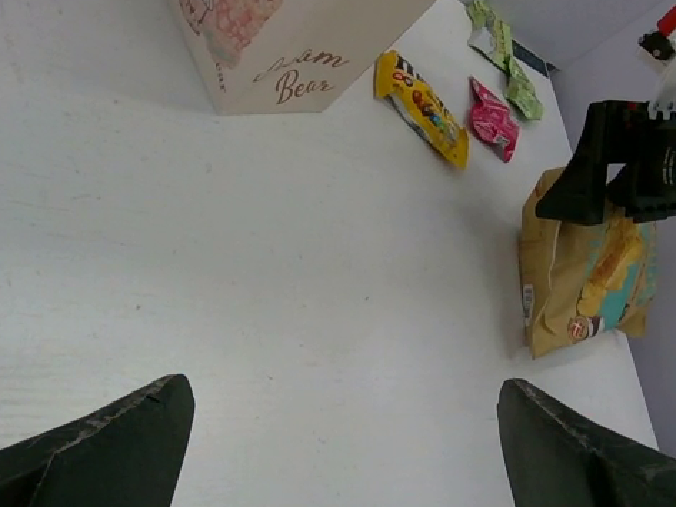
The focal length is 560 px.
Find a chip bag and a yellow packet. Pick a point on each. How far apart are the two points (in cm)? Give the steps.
Chip bag: at (588, 277), depth ≈ 57.4 cm
Yellow packet: at (399, 84), depth ≈ 53.8 cm
Offset across the image ≈ 26.8 cm
Depth offset = 57.4 - 53.8 = 3.6 cm
Total distance = sqrt(offset across the image^2 + depth offset^2) = sqrt(26.8^2 + 3.6^2) = 27.0 cm
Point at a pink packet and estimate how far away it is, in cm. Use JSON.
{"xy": [492, 120], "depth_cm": 66.0}
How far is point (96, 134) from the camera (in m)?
0.341
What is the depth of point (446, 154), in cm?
57.8
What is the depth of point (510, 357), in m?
0.567
